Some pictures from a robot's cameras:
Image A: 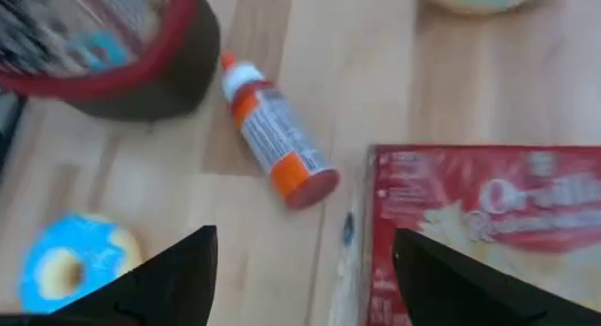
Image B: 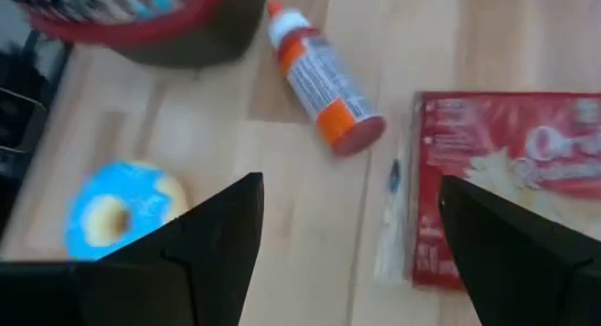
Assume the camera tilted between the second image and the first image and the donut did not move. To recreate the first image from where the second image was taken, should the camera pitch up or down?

Up

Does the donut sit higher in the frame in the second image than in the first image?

Yes

